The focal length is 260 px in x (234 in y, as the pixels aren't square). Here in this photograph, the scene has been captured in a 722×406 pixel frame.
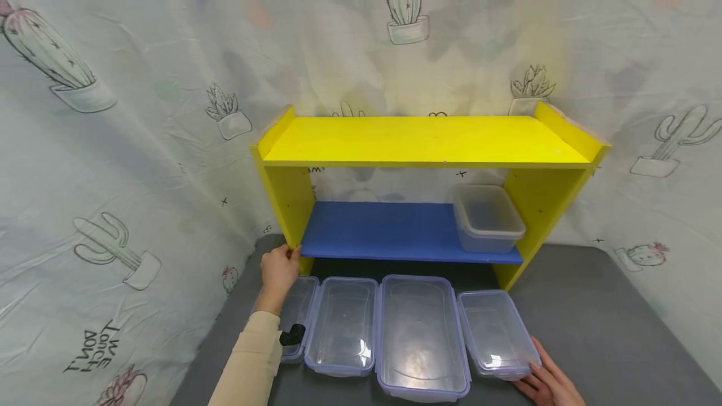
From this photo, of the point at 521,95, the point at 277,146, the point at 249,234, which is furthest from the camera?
the point at 249,234

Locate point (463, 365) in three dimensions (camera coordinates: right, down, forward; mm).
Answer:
(171, 313, 456)

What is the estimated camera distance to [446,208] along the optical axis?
70.2 centimetres

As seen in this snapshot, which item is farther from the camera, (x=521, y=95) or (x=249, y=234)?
(x=249, y=234)

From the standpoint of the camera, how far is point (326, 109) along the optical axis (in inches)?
21.63

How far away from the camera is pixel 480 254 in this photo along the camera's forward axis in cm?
56.8

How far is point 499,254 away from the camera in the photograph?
56.3 centimetres

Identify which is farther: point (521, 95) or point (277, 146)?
point (521, 95)

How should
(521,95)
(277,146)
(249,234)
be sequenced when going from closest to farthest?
1. (277,146)
2. (521,95)
3. (249,234)

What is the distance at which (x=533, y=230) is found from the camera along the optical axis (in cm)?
52.1

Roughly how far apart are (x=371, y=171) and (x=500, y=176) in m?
0.31

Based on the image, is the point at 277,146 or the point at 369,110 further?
the point at 369,110

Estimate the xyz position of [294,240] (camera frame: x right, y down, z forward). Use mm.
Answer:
(-158, 94, 594)

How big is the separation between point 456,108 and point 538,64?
0.15m

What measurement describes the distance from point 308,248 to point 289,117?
31.7 centimetres

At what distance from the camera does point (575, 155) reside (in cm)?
39.0

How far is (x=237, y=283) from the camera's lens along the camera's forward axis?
2.292 ft

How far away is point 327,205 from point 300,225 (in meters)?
0.11

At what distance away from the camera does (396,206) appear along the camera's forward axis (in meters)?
0.71

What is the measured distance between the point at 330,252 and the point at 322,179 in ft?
0.73

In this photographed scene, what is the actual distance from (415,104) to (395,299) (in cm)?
45.1

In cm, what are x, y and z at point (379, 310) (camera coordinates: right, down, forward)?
(3.0, 24.5, 54.3)

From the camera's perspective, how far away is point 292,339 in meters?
0.48
